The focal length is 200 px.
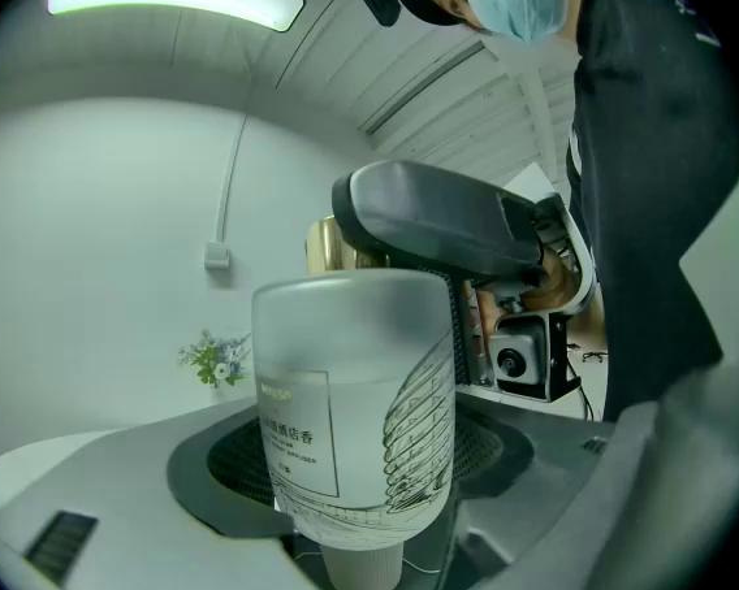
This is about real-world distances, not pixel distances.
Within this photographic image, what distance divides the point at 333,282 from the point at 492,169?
2.658 m

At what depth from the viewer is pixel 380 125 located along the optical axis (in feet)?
4.442

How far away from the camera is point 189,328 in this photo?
0.528 meters

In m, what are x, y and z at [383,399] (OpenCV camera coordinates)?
(0.004, 0.027, 0.047)

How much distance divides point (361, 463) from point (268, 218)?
95.8 centimetres

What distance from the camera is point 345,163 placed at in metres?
1.185

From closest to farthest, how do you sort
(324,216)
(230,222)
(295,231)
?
(230,222), (295,231), (324,216)

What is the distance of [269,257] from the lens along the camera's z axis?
0.773 metres

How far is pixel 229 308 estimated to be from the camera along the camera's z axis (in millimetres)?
635

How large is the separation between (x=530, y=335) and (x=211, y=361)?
695mm

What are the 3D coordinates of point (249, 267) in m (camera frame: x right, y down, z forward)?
(-0.484, -0.116, 0.708)

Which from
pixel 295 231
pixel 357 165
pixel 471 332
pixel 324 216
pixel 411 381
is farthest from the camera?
pixel 357 165

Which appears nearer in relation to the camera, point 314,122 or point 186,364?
point 186,364

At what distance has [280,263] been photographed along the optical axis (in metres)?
0.799

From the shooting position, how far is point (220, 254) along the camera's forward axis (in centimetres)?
60.3

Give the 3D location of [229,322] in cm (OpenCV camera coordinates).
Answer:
(-51.9, 10.3, 62.6)

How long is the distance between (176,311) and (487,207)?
33.32 inches

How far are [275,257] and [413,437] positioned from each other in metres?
0.874

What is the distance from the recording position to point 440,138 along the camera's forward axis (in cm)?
152.7

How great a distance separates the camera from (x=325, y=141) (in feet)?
3.661

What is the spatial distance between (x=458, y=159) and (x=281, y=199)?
189.2 centimetres

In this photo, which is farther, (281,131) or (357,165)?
(357,165)

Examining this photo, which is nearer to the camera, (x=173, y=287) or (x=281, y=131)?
(x=173, y=287)
